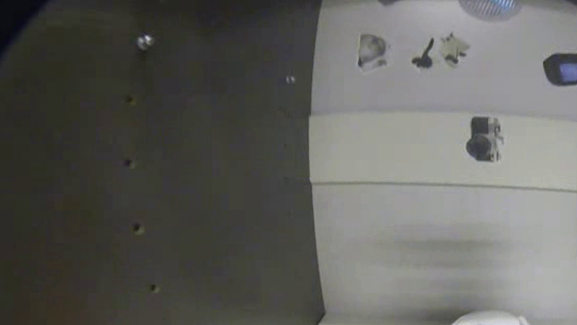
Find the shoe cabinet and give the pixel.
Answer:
(127, 204)

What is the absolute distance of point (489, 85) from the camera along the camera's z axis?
0.887 ft

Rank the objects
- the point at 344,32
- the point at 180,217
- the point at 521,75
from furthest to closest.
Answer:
1. the point at 344,32
2. the point at 521,75
3. the point at 180,217

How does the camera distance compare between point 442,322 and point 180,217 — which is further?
point 442,322

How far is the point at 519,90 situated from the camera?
25.7 cm

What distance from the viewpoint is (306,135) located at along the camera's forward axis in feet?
1.10

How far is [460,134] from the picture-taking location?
0.925 feet

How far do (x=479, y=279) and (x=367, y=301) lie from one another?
122 mm

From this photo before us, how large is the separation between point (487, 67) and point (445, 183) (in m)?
0.14

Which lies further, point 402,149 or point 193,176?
point 402,149

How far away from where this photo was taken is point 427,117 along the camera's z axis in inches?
11.69

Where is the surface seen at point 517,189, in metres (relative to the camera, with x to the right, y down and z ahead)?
(0.204, 0.021, 0.256)

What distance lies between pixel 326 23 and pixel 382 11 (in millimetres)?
59

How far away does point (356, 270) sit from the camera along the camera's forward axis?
328 mm

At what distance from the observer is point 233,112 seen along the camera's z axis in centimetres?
23.7

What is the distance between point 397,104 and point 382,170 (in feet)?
0.25

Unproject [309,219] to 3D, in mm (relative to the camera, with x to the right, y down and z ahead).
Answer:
(21, 65, 337)

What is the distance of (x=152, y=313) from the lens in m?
0.15
